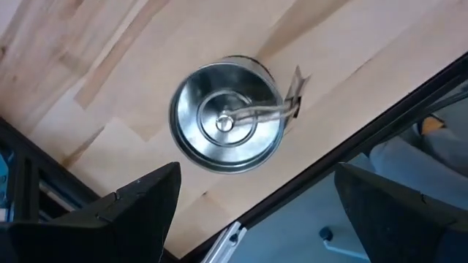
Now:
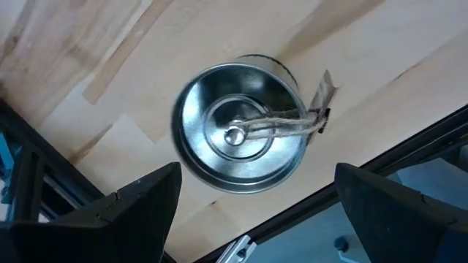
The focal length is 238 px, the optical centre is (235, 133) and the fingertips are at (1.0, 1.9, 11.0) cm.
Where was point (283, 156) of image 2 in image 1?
[266, 139]
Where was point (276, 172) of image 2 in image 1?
[260, 153]
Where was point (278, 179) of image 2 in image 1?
[262, 159]
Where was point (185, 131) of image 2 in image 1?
[180, 124]
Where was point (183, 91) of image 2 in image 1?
[178, 89]
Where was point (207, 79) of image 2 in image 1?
[198, 77]
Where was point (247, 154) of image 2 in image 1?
[235, 139]
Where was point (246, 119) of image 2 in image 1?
[233, 109]
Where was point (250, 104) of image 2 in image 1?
[236, 96]
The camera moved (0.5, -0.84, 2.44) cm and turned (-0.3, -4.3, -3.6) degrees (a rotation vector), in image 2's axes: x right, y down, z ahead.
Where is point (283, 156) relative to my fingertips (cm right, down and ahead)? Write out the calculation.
Match in image 1: (266, 139)
Lens distortion: small
Without the rotation = (266, 139) rotated by (0.3, 4.3, 3.6) degrees = (284, 140)
Parallax in y = 140 - 156 = -16 px
Pixels from centre = 140 - 133 = 7 px
Depth = (focal length * move down - pixels from centre * move ahead) / parallax = (238 * (-0.84) - 7 * 2.44) / (-16) = (-199.92 - 17.08) / (-16) = -217 / (-16) = 13.6 cm
Right of the camera = (x - centre x) * depth / focal length = (283 - 235) * 13.6 / 238 = 2.7 cm
Down from the camera = (y - centre y) * depth / focal length = (156 - 133) * 13.6 / 238 = 1.3 cm
Offset = (right, down, depth) - fingertips = (2.7, 1.3, 13.6) - (1.0, 1.9, 11.0) = (1.7, -0.6, 2.6) cm
Between the fingers? no
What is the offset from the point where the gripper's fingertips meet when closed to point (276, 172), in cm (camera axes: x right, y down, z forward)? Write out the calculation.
Match in image 1: (260, 153)
Lens distortion: small
Without the rotation = (260, 153) rotated by (0.3, 4.3, 3.6) degrees = (277, 154)
Parallax in y = 154 - 172 = -18 px
Pixels from centre = 154 - 133 = 21 px
Depth = (focal length * move down - pixels from centre * move ahead) / parallax = (238 * (-0.84) - 21 * 2.44) / (-18) = (-199.92 - 51.24) / (-18) = -251.16 / (-18) = 14.0 cm
Right of the camera = (x - centre x) * depth / focal length = (276 - 235) * 14.0 / 238 = 2.4 cm
Down from the camera = (y - centre y) * depth / focal length = (172 - 133) * 14.0 / 238 = 2.3 cm
Offset = (right, down, depth) - fingertips = (2.4, 2.3, 14.0) - (1.0, 1.9, 11.0) = (1.4, 0.4, 3.0) cm
Between the fingers? no
